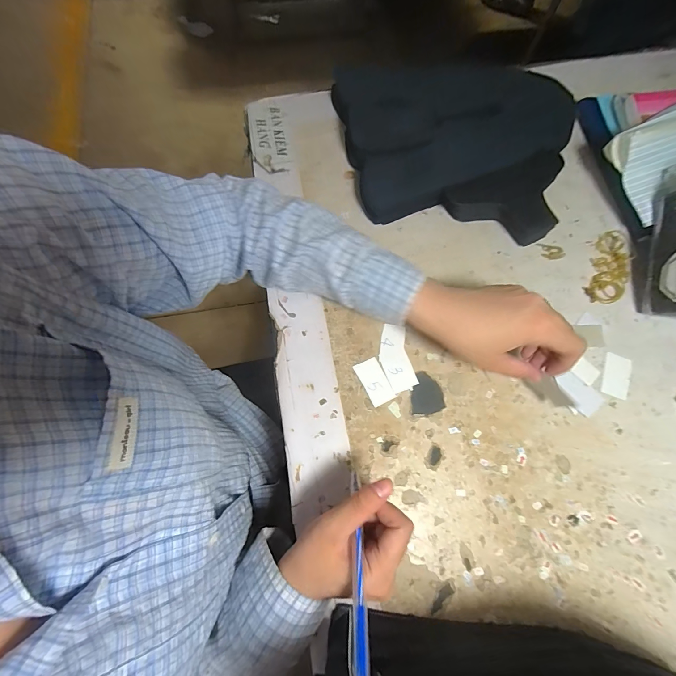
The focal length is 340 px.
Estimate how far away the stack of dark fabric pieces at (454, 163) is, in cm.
40.5
